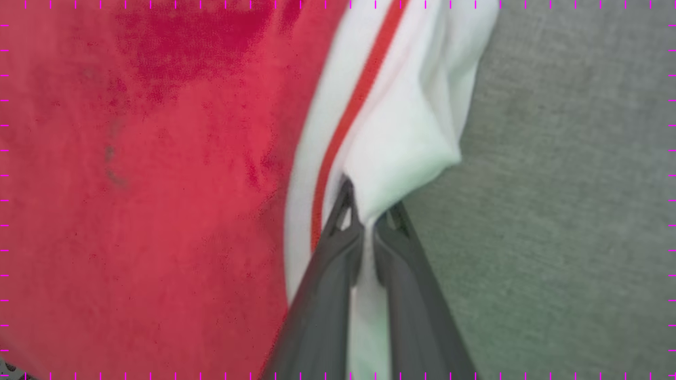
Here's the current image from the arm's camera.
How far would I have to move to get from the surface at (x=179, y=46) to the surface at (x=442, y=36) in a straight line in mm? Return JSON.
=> {"value_mm": 92}
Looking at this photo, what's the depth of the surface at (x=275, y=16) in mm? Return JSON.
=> {"value_mm": 106}
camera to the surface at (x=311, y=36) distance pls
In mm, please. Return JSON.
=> {"value_mm": 100}
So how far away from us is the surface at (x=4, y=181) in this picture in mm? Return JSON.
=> {"value_mm": 151}
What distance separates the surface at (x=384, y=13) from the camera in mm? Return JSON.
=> {"value_mm": 91}
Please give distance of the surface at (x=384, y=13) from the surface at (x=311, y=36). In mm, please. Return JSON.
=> {"value_mm": 24}
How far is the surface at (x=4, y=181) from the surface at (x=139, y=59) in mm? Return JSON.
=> {"value_mm": 92}
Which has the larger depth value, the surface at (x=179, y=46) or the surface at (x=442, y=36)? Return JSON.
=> {"value": "surface at (x=179, y=46)"}
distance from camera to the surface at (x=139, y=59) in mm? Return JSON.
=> {"value_mm": 124}
